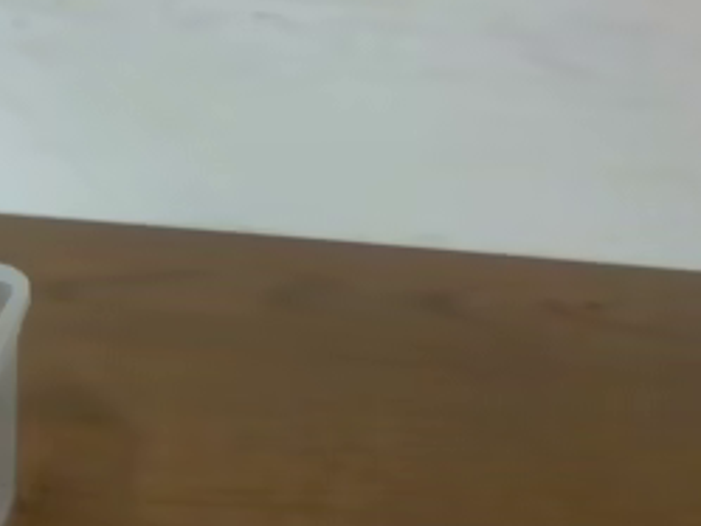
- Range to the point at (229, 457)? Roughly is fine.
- 401 mm
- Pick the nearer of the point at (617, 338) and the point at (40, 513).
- the point at (40, 513)
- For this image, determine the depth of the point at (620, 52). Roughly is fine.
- 579 mm
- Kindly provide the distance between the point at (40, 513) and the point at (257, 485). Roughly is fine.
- 92 mm
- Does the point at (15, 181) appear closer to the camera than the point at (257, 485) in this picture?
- no
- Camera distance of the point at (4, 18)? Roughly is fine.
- 533 mm
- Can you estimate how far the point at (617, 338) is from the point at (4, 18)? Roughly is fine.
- 406 mm
